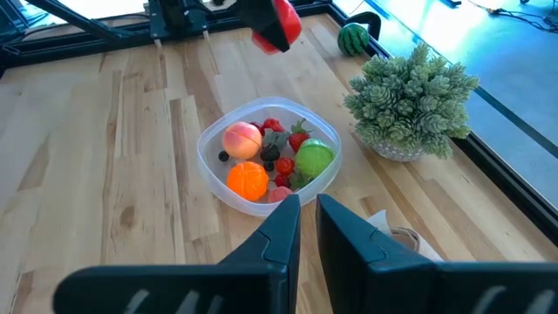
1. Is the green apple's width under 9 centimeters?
yes
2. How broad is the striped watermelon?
approximately 6.6 centimeters
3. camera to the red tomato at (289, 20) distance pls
approximately 33.6 centimeters
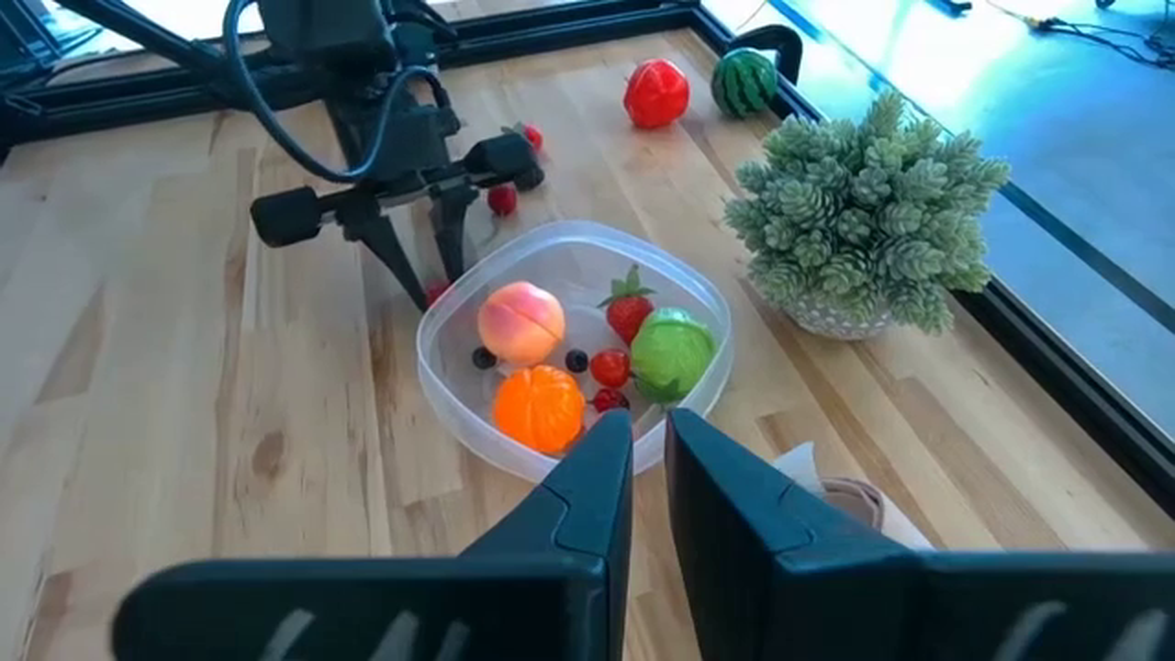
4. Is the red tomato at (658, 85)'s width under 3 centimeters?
no
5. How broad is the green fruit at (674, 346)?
approximately 4.8 centimeters
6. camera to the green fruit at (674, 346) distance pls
approximately 37.5 centimeters
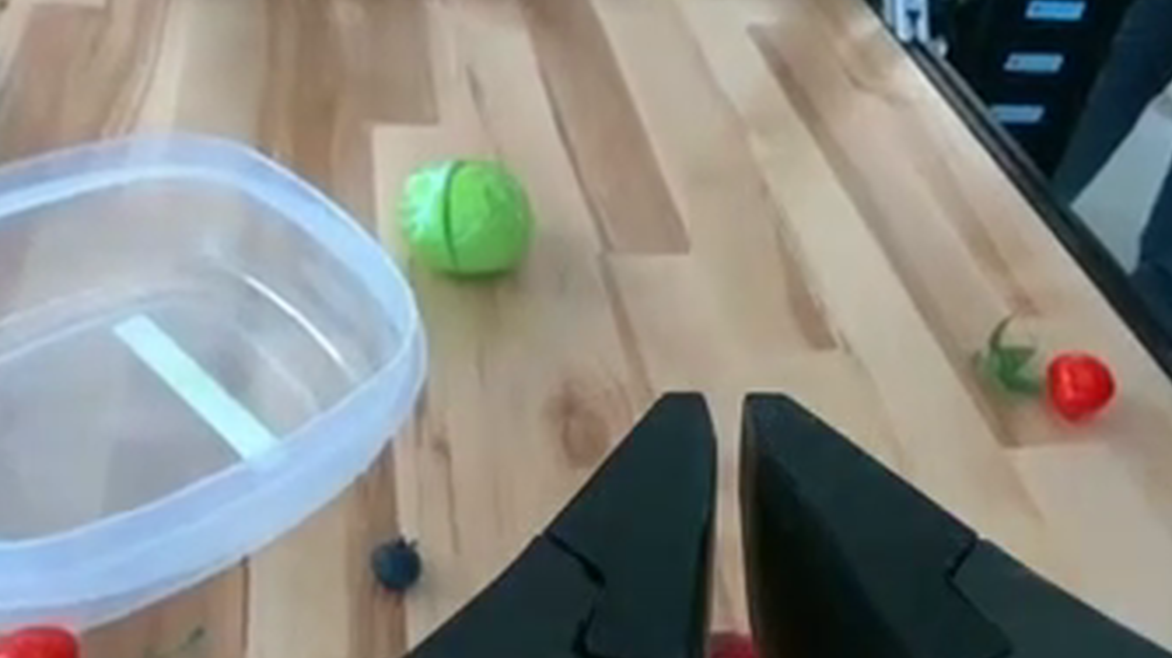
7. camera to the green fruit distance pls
approximately 44.1 centimeters
